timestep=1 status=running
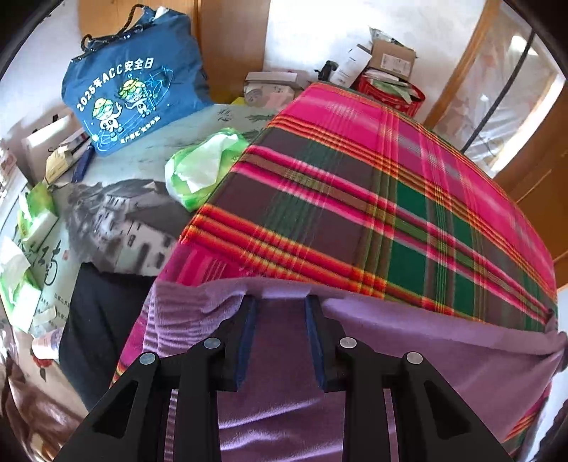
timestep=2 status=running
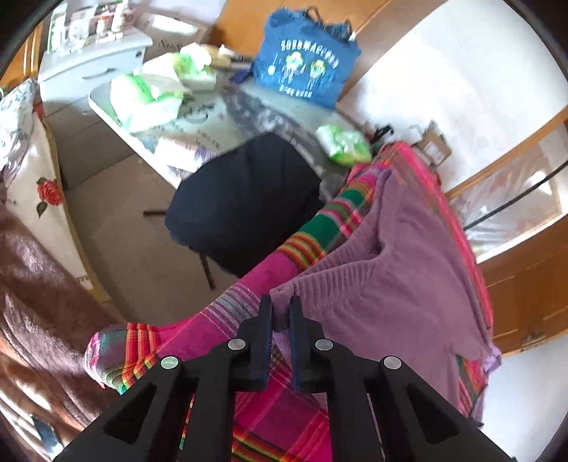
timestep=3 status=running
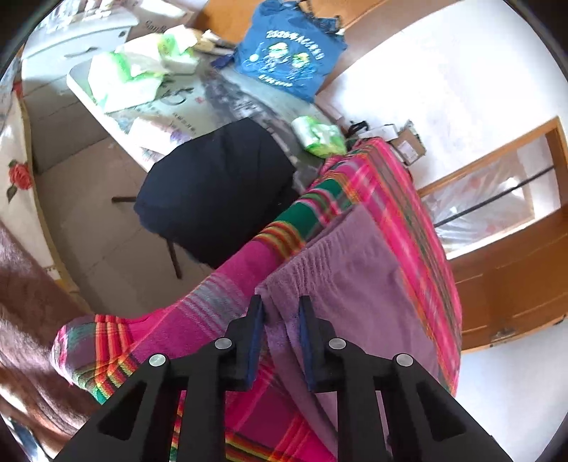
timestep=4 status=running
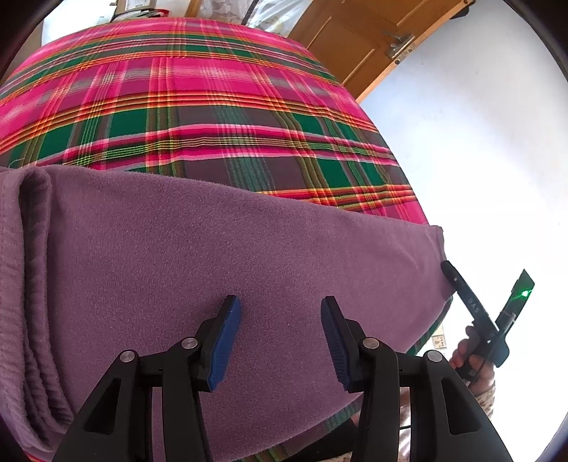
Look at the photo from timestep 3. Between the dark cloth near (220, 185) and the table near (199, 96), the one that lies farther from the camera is the table.
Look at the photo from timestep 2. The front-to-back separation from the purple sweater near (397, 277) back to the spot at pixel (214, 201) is 2.7 inches.
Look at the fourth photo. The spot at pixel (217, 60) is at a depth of 8.7 inches.
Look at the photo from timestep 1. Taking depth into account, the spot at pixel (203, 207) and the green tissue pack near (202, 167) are 5.7 inches apart.
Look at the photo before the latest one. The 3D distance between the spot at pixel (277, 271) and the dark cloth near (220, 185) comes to 6.9 inches.
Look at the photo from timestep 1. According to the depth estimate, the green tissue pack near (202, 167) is 10.4 inches from the camera.
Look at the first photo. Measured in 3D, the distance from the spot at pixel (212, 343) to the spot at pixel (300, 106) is 10.2 inches.
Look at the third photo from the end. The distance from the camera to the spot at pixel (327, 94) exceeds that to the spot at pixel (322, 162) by 3.0 inches.
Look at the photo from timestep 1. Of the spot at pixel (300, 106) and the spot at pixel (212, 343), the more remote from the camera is the spot at pixel (300, 106).
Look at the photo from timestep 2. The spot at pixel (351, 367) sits 2.4 inches from the camera.
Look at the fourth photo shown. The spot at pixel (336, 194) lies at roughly 8.4 inches from the camera.
